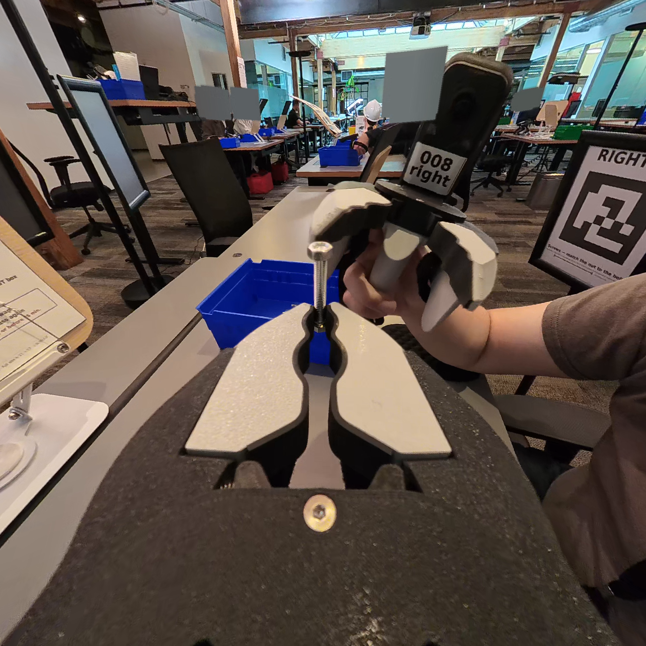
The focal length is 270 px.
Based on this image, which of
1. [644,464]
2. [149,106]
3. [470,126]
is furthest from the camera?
[149,106]

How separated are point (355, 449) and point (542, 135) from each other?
202.23 inches

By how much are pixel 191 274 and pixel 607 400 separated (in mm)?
1814

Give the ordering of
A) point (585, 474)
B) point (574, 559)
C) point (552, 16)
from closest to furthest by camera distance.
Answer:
point (574, 559), point (585, 474), point (552, 16)

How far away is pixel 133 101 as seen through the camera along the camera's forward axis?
1712 millimetres

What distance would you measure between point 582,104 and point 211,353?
7.844m

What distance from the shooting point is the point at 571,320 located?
1.048 feet

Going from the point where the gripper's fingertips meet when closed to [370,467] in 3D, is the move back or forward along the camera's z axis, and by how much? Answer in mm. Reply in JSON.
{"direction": "back", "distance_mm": 75}

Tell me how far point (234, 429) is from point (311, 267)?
55.3 centimetres

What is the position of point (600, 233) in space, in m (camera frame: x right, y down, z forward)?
(0.600, -0.193, 0.587)

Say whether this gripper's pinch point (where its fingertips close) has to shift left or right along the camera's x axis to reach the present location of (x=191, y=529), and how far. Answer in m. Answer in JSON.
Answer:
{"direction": "left", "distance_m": 0.022}

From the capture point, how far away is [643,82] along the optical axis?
4.280 meters

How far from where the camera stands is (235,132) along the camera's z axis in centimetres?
425.9

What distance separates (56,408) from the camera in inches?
16.80

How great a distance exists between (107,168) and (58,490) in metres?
0.784

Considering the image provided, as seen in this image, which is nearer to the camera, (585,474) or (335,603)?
(335,603)

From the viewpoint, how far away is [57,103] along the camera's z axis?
1344mm

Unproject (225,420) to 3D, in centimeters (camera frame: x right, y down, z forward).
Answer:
(-2.5, 2.5, 7.0)

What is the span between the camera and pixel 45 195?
8.403 feet

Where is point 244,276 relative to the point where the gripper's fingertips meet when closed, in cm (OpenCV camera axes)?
(-17.5, -9.5, 46.1)

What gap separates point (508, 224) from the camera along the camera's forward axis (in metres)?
3.064

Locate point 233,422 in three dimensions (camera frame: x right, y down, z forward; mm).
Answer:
(-23, 26, 70)

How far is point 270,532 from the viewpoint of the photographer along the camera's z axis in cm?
4.7

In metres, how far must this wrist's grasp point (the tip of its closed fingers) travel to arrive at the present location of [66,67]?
6.469

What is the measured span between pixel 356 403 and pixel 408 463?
0.020 m

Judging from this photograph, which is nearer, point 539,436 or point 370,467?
point 370,467

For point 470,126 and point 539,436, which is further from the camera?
point 539,436
